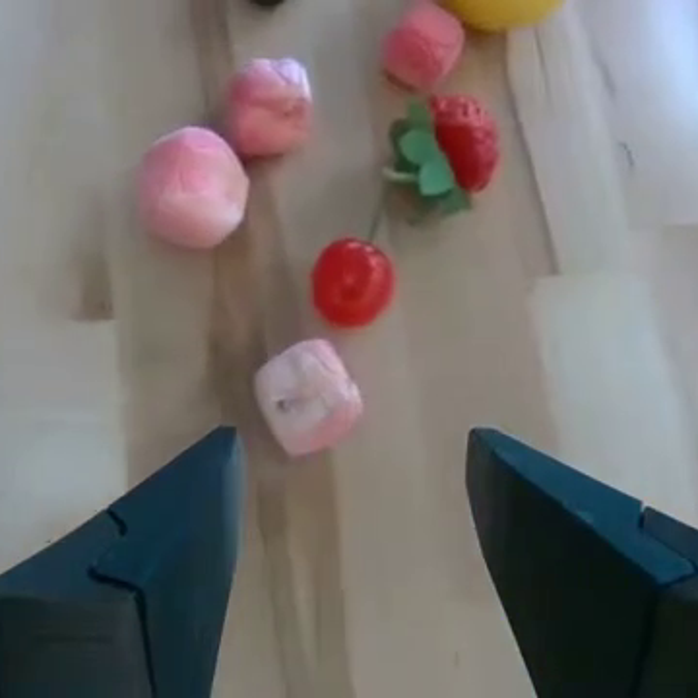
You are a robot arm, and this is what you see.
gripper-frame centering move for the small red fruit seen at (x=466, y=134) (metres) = 0.035 right, 0.048 up
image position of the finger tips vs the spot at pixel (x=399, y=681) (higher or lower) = higher
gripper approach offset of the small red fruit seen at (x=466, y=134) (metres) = 0.101
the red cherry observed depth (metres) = 0.181
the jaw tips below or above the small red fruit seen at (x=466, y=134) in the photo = below
